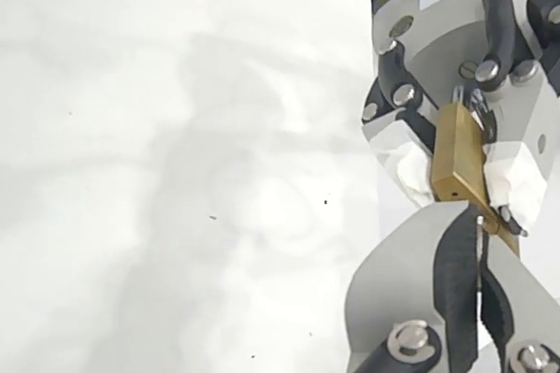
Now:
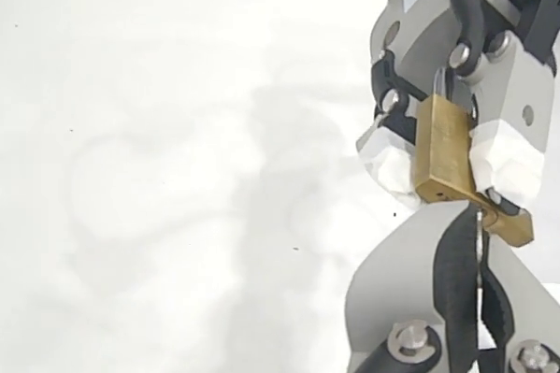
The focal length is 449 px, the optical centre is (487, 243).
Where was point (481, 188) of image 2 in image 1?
[495, 203]
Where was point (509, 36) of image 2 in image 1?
[536, 66]
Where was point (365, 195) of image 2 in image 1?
[298, 176]
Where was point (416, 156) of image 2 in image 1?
[434, 156]
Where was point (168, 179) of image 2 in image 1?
[76, 111]
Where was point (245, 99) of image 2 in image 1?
[181, 42]
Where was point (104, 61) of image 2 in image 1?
out of view
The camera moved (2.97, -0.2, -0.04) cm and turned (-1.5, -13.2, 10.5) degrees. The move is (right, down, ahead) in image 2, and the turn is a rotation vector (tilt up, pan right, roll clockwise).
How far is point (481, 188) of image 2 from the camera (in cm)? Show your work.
Same point in image 1: (495, 203)
Lens distortion: small
Without the rotation = (495, 203) rotated by (1.5, 13.2, -10.5) degrees = (591, 179)
Disparity in x = 591 − 481 = 110 px
Pixels from centre = 591 − 487 = 104 px
Depth = (focal length × move right − pixels from centre × move ahead) / disparity = (449 × 2.97 − 104 × (-0.04)) / 110 = (1333.53 − (-4.16)) / 110 = 1337.69 / 110 = 12.2 cm
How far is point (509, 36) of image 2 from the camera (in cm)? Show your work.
Same point in image 1: (536, 66)
Lens distortion: small
Without the rotation = (536, 66) rotated by (1.5, 13.2, -10.5) degrees = (609, 28)
Disparity in x = 609 − 509 = 100 px
Pixels from centre = 609 − 487 = 122 px
Depth = (focal length × move right − pixels from centre × move ahead) / disparity = (449 × 2.97 − 122 × (-0.04)) / 100 = (1333.53 − (-4.88)) / 100 = 1338.41 / 100 = 13.4 cm
